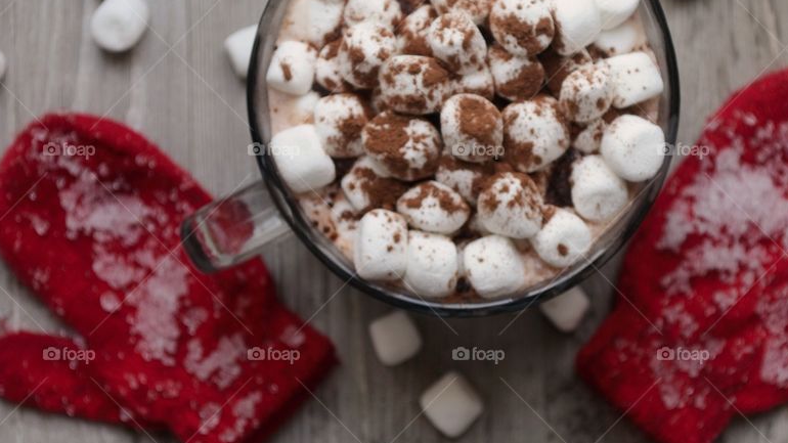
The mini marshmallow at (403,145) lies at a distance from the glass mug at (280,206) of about 4 cm.
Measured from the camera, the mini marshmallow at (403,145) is 33 cm away.
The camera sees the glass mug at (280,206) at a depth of 35 cm.
